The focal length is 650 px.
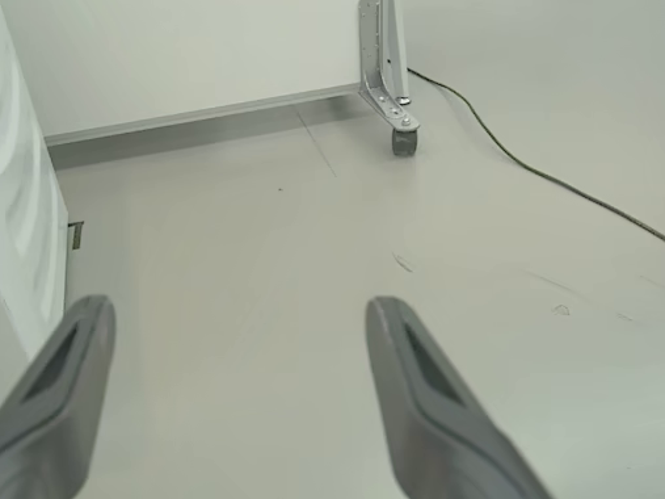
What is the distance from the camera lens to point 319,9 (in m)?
1.199

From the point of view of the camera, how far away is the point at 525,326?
2.734ft

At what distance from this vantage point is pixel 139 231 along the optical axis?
106.3 centimetres

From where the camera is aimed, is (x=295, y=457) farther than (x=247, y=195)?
No

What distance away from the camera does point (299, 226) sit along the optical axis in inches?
41.37

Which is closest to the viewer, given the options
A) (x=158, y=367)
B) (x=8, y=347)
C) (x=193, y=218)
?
(x=8, y=347)

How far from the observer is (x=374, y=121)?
1352mm

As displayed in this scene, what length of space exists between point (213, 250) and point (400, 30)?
58.9 centimetres

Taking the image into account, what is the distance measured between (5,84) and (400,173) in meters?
0.652

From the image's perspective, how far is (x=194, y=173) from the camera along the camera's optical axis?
1.223 meters

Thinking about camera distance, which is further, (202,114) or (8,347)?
(202,114)

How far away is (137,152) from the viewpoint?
51.63 inches

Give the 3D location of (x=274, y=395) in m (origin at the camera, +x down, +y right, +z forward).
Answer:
(0.170, -0.068, 0.744)

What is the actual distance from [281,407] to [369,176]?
21.57 inches

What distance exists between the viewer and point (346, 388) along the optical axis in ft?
2.475

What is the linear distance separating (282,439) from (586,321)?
0.400 metres

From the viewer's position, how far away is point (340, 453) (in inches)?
26.59

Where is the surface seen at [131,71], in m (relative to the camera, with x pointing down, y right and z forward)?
(-0.321, -0.362, 1.153)

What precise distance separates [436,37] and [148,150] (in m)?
0.837

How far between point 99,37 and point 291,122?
42.8cm

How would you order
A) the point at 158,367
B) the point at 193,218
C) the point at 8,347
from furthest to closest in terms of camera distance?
1. the point at 193,218
2. the point at 158,367
3. the point at 8,347

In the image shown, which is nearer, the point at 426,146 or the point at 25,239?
the point at 25,239

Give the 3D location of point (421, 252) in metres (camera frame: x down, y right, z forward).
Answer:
(0.006, 0.122, 0.972)
